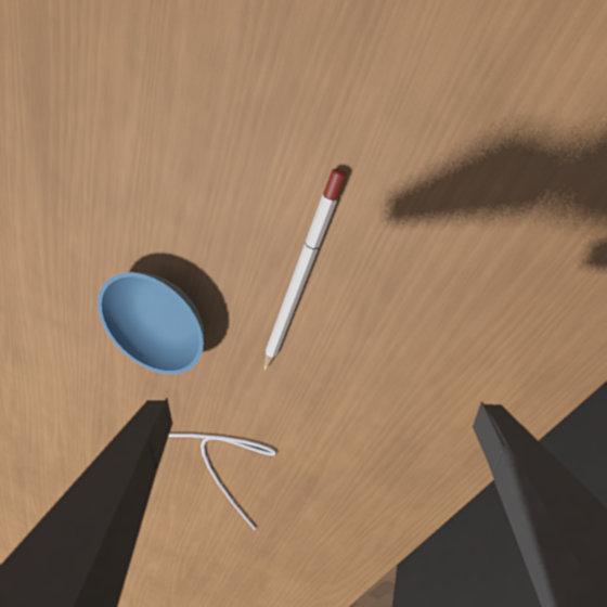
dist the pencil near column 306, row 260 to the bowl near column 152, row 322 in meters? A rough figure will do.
approx. 0.14 m
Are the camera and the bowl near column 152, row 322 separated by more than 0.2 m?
yes
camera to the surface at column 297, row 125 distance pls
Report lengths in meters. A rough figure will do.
approx. 0.21 m
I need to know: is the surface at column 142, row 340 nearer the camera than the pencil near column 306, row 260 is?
no
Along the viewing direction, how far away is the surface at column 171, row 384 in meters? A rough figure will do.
approx. 0.34 m
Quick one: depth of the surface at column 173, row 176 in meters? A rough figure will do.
approx. 0.25 m
